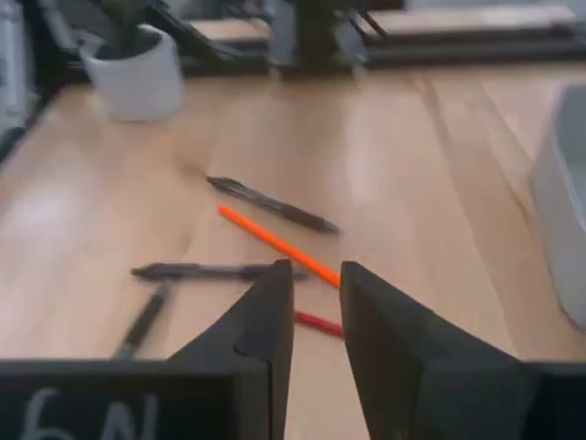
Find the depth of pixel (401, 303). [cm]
Somewhere near 7.7 centimetres.

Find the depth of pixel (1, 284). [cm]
Somewhere near 31.6 centimetres.

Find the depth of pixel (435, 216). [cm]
Somewhere near 34.3 centimetres.

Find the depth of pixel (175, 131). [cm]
Somewhere near 45.0 centimetres.

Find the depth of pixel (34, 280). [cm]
Somewhere near 31.7 centimetres.

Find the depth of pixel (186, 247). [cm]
Somewhere near 33.3 centimetres.

